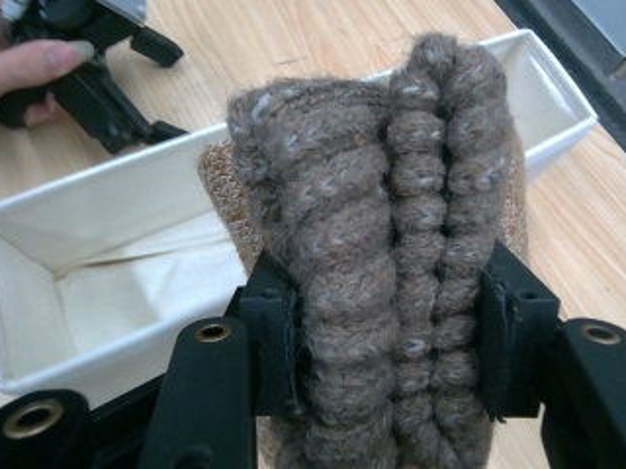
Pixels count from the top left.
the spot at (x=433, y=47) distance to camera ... 78 millimetres
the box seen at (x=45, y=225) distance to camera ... 259 millimetres
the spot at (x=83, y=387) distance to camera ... 218 millimetres
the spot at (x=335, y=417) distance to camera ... 75 millimetres
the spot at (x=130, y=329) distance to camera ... 300 millimetres
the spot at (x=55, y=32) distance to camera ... 279 millimetres
